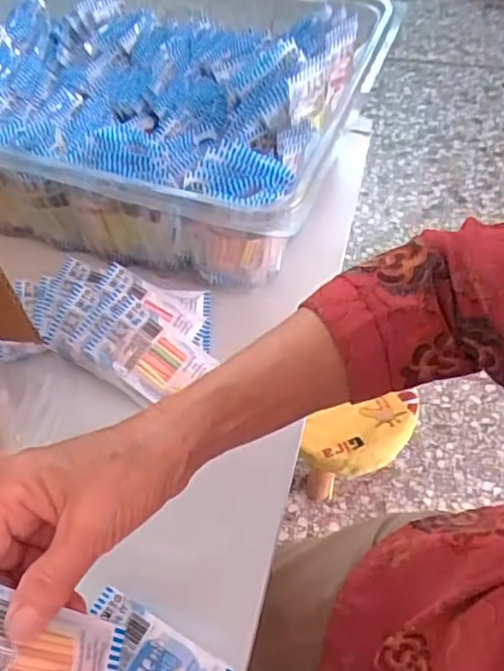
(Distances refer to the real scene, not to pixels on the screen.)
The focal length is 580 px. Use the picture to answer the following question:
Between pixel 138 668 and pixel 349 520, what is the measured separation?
0.81 m

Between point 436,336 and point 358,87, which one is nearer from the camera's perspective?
point 436,336

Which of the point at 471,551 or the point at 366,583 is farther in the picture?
the point at 366,583

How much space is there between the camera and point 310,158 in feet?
1.60

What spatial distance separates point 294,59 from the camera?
0.56 m

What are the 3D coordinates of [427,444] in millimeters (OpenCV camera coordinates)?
(356, 227, 1202)

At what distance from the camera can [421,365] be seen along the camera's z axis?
0.36 metres

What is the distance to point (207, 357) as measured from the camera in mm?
506

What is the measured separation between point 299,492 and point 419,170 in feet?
3.81

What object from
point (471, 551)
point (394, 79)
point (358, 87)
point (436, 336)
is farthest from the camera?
point (394, 79)

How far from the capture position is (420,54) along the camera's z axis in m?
2.48

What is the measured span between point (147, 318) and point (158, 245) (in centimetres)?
7.8

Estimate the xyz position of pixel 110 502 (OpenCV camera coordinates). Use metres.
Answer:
(-0.063, 0.074, 0.248)

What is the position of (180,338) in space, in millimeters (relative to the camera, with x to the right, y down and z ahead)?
(-62, 4, 507)

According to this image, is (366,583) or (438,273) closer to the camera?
(438,273)

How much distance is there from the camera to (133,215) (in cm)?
51.7

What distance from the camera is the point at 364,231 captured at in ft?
5.46

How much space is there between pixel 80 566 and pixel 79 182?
326 mm

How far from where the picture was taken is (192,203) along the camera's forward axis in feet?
1.49

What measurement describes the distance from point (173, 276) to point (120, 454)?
1.112ft

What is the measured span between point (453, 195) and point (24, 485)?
67.80 inches

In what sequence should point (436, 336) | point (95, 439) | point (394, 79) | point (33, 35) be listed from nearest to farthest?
point (95, 439)
point (436, 336)
point (33, 35)
point (394, 79)

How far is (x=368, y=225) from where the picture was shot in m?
1.69
